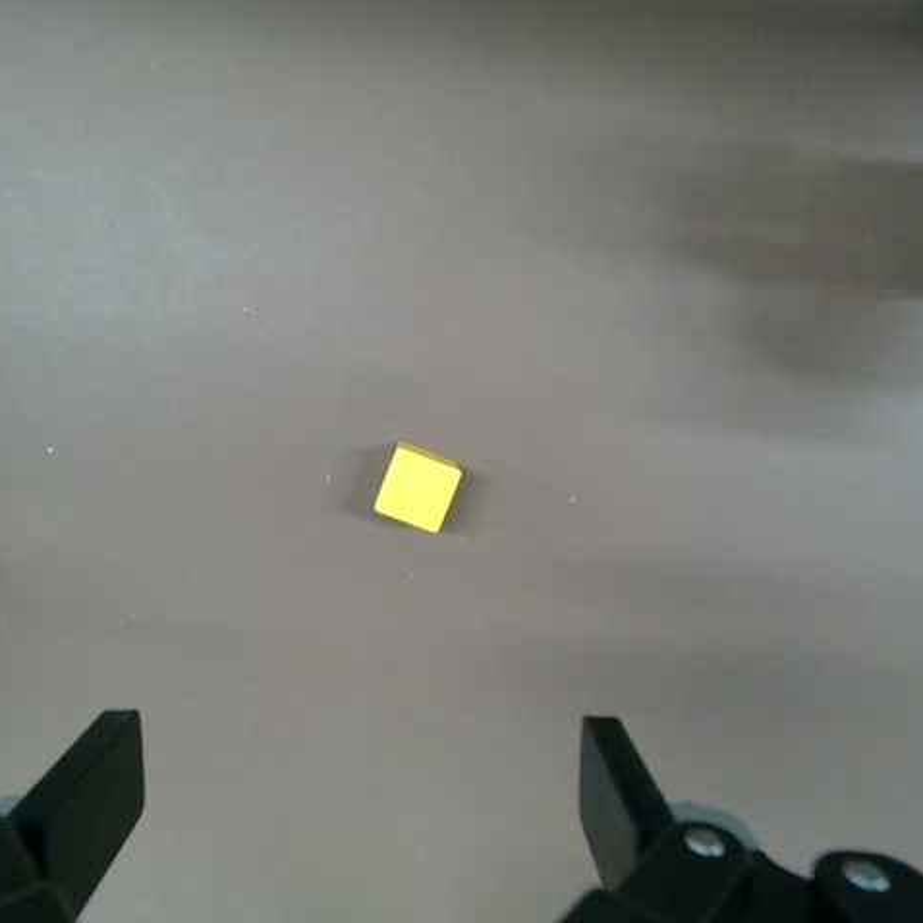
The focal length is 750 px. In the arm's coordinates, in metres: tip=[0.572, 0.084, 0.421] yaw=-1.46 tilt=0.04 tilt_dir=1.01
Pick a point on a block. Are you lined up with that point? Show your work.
Block: at (419, 487)
Where the gripper would land: (414, 497)
Gap right in the picture ≈ 0.004 m
Gap up in the picture ≈ 0.007 m
Picture right, in the arm's axes = (cos(yaw), sin(yaw)) = (cos(-1.46), sin(-1.46)) = (0.111, -0.994)
Picture up, in the arm's axes = (-sin(yaw), cos(yaw)) = (0.994, 0.111)
Move = gap right × picture right + gap up × picture up = 0.004 × (0.111, -0.994) + 0.007 × (0.994, 0.111) = (0.007, -0.003) m
Goal = tip + move = (0.572, 0.084) + (0.007, -0.003) = (0.579, 0.081) m
Distance to move = √(0.007² + (-0.003)²) = 0.008 m
Lined up (within 0.02 m)? 0.008 < 0.02, so yes
